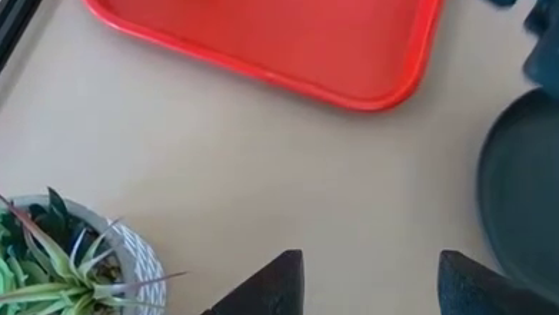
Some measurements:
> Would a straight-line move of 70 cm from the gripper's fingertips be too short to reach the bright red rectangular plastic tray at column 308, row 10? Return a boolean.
false
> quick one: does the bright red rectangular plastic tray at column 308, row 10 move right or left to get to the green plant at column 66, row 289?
left
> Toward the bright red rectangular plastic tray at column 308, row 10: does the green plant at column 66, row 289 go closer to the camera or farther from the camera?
farther
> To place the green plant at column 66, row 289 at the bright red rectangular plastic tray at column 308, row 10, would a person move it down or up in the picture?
up
